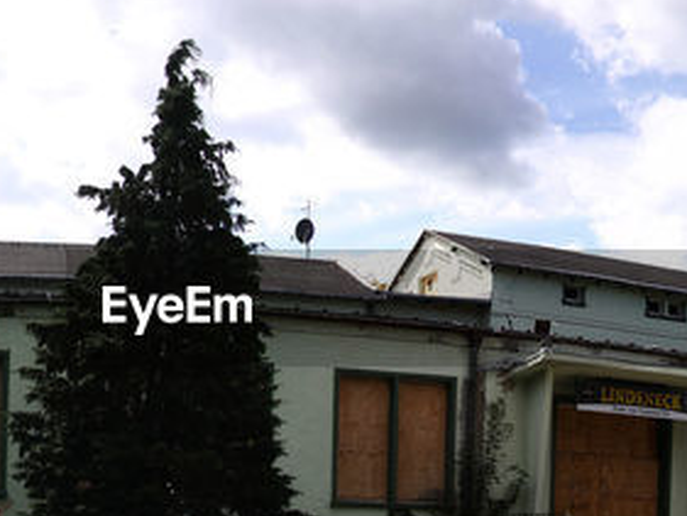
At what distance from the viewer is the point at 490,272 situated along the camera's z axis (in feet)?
148

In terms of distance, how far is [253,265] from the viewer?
59.5ft

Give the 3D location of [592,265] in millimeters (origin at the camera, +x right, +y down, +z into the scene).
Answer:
(7125, 210, 47794)

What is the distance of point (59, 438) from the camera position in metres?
17.5

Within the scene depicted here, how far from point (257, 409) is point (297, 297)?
69.1ft

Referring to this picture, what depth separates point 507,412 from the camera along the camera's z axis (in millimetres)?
23851

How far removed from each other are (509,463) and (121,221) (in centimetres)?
811

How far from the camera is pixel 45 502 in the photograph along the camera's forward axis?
17528 mm

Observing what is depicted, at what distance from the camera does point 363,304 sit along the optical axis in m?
40.6

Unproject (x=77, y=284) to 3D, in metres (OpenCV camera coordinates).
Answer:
(-2.70, 0.29, 17.99)

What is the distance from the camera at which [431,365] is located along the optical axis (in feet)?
76.6

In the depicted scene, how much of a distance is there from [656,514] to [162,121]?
451 inches

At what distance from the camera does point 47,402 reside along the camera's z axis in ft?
58.2

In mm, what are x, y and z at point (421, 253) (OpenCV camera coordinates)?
(2395, -133, 50298)

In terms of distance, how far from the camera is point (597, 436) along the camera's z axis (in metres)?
25.0
